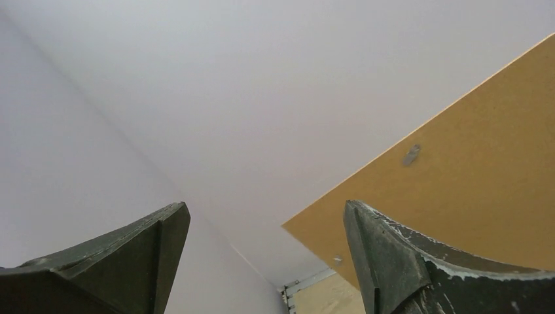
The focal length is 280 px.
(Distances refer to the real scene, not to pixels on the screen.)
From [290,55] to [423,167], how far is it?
31.7 cm

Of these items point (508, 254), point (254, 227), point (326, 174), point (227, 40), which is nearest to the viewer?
point (508, 254)

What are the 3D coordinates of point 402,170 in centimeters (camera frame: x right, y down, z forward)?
(11.7, 1.0, 27.2)

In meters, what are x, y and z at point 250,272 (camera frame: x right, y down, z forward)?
(-0.076, 0.272, 0.676)

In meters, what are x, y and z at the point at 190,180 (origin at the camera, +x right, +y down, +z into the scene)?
(-0.193, 0.043, 0.592)

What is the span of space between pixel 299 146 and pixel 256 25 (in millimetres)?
232

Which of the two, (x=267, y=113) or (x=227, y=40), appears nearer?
(x=227, y=40)

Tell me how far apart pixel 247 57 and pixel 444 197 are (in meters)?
0.375

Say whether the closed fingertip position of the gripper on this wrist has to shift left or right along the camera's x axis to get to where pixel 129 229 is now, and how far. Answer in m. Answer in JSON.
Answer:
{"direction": "left", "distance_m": 0.047}

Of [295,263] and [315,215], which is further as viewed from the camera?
[295,263]

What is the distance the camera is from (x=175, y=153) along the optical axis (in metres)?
0.563

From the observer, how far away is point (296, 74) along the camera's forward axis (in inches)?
19.94

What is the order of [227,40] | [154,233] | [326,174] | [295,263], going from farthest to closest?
[295,263] → [326,174] → [227,40] → [154,233]

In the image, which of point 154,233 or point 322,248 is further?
point 322,248

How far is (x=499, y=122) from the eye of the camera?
0.235 m

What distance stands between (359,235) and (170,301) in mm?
377

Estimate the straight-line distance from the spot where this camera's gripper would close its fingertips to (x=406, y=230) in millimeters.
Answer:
71

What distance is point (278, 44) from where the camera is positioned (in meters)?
0.483

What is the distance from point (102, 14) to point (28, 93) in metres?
0.167

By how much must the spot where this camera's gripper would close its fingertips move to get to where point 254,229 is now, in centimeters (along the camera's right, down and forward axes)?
(-5.6, 13.7, 50.7)

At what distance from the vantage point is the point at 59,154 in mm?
391

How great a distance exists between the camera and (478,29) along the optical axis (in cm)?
48.6

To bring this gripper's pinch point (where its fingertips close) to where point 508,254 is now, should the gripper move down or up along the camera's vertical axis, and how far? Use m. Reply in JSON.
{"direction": "down", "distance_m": 0.080}

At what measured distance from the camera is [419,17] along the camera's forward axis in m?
0.473

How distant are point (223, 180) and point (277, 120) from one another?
17.4 centimetres

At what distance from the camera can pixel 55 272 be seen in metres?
0.061

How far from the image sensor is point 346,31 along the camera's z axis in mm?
478
